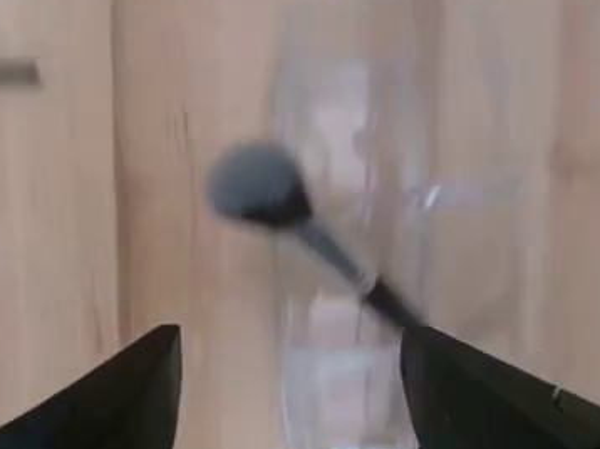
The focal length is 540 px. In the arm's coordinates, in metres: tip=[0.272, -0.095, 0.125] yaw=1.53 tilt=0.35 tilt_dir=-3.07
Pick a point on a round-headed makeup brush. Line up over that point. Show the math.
Round-headed makeup brush: pixel (290, 227)
Where the gripper would land: (282, 301)
Gap right in the image ≈ 0.004 m
Gap up in the image ≈ 0.032 m
Image right, in the arm's axes = (cos(yaw), sin(yaw)) = (cos(1.53), sin(1.53)) = (0.041, 0.999)
Image up, in the arm's axes = (-sin(yaw), cos(yaw)) = (-0.999, 0.041)
Move = gap right × image right + gap up × image up = 0.004 × (0.041, 0.999) + 0.032 × (-0.999, 0.041) = (-0.032, 0.005) m
New position = tip + move = (0.272, -0.095) + (-0.032, 0.005) = (0.240, -0.090) m
Distance to move = √((-0.032)² + 0.005²) = 0.032 m
Lined up to begin with (within 0.02 m)? 0.032 ≥ 0.02, so no
